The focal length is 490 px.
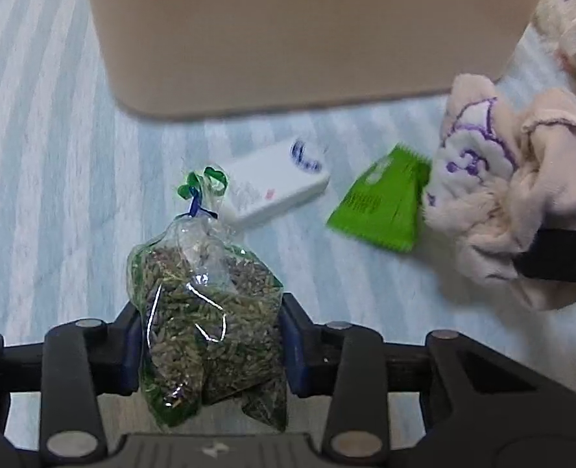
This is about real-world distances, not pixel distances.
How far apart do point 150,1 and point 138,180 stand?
0.289 feet

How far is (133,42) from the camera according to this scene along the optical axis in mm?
205

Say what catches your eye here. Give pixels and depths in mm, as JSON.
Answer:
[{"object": "beige tub", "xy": [298, 4], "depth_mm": 205}, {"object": "green packet", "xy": [379, 207], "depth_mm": 228}, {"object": "white box", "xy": [279, 180], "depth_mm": 227}]

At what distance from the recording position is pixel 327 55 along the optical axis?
0.24 m

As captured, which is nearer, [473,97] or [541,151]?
[541,151]

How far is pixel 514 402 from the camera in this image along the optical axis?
7.1 cm

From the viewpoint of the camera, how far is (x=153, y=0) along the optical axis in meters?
0.18

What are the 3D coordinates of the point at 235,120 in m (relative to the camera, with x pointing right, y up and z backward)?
(-0.029, 0.063, -0.263)

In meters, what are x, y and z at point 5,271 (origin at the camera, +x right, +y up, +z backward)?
(-0.126, -0.020, -0.191)

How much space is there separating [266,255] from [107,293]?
0.238 feet

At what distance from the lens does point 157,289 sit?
13.3cm

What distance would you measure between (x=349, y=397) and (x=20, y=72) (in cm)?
27.9

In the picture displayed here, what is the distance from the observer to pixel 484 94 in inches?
6.50

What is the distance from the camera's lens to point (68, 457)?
57 millimetres

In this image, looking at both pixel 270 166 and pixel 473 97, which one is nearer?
pixel 473 97

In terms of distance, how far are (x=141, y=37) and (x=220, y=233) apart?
0.12 meters

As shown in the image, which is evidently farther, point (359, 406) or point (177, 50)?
point (177, 50)

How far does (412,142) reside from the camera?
0.27 metres
